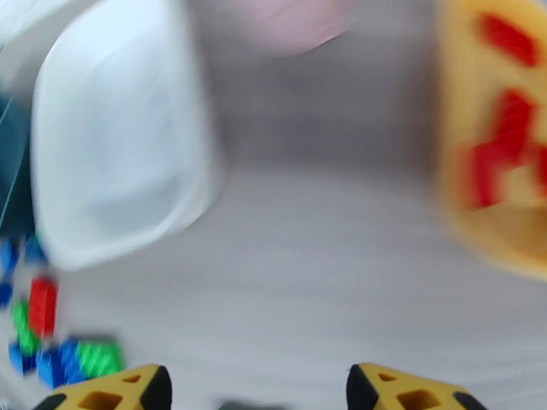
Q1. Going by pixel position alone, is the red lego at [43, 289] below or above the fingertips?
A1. The red lego at [43, 289] appears above the fingertips in the image.

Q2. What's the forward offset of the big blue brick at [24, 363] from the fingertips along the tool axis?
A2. 10.5 cm from the fingertips.

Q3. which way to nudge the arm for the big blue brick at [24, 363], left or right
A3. Pretty sure it's left.

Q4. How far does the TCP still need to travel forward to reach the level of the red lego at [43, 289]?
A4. I'd say 14.9 cm.

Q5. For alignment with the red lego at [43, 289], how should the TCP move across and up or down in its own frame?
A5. Aligning the claw with the red lego at [43, 289] in the tool frame takes 24.5 cm left and 9.8 cm down.

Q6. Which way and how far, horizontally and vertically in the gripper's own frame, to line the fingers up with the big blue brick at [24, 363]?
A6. The gripper should go 31.6 cm left and 19.9 cm down.

